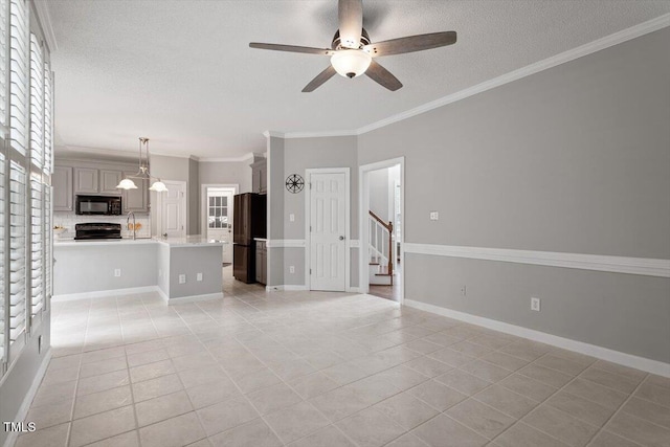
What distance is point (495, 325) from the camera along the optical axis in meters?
3.75

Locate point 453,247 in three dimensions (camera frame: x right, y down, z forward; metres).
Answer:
(1.46, 0.30, 4.21)

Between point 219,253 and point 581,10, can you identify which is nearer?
point 581,10

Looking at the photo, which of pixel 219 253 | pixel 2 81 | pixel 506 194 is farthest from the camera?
pixel 219 253

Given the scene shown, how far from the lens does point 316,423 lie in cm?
202

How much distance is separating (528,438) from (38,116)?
143 inches

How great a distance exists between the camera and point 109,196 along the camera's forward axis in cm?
749

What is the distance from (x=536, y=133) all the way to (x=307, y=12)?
97.5 inches

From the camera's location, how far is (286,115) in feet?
16.3

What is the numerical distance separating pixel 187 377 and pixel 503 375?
2.42 meters

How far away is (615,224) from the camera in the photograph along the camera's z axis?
9.53 feet

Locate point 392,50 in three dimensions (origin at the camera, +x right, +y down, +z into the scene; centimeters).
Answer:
(40, -121, 239)

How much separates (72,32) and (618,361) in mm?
5304

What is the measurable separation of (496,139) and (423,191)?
114cm

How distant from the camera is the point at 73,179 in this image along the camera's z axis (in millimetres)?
7195

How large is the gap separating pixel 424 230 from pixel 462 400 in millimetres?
2596

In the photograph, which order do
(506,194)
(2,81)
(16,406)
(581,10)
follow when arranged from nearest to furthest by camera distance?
(2,81) < (16,406) < (581,10) < (506,194)

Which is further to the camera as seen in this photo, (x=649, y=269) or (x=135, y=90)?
(x=135, y=90)

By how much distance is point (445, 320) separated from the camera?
4.10 meters

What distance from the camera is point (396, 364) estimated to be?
9.31 feet

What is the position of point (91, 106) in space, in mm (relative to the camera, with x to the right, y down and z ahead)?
(-3261, -1571, 4590)

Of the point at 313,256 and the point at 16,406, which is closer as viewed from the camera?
the point at 16,406

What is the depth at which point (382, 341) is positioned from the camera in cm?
338
